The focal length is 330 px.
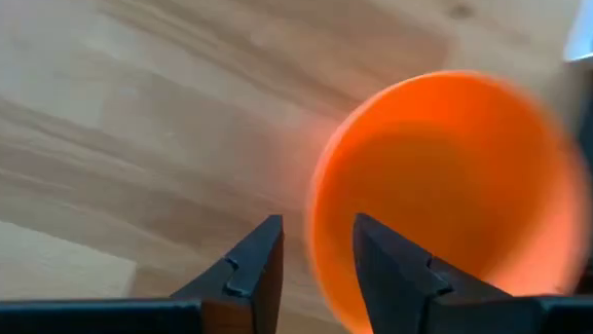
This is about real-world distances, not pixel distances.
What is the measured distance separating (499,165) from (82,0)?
22.8 centimetres

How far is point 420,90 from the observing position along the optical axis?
0.167m

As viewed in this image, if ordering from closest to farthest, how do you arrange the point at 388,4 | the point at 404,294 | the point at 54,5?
the point at 404,294 < the point at 54,5 < the point at 388,4

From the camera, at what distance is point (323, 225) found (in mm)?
175

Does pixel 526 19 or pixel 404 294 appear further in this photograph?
pixel 526 19

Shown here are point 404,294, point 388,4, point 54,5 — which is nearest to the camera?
point 404,294

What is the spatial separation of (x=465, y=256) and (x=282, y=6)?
170mm

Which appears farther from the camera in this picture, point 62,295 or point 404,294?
point 62,295

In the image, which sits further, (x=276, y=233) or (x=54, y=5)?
(x=54, y=5)

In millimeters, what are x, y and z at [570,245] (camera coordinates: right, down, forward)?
(133, 38, 163)

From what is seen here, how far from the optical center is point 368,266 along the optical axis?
8.8 centimetres

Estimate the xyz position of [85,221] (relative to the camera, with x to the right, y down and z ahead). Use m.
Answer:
(-0.104, 0.027, 0.160)

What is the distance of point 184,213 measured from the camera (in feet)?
0.552

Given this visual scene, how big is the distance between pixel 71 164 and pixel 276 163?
0.331 ft

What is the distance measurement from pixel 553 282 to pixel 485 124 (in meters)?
0.083

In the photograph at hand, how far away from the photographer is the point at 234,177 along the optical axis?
0.173 metres

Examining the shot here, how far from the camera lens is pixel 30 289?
0.511 ft

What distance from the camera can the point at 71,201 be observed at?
0.522ft

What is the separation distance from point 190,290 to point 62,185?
138mm

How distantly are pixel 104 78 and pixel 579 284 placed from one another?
0.268 m

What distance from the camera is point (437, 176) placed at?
0.185m

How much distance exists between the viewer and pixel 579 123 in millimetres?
205

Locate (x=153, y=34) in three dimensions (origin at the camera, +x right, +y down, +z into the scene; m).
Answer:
(-0.072, -0.066, 0.166)
